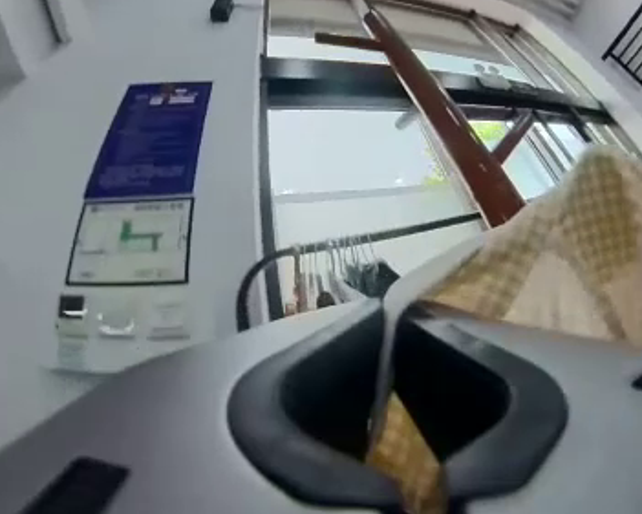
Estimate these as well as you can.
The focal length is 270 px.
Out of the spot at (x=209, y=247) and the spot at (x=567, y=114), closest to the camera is the spot at (x=209, y=247).
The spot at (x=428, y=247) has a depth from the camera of 109.5 centimeters.
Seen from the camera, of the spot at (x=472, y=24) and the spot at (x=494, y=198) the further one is the spot at (x=472, y=24).
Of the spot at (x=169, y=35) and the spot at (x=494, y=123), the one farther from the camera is the spot at (x=494, y=123).
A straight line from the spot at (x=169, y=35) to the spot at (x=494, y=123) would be 194.3 centimeters long.
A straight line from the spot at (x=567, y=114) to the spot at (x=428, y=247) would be 207.6 centimeters long.
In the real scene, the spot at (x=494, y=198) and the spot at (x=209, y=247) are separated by 59.6 centimeters, point to point.
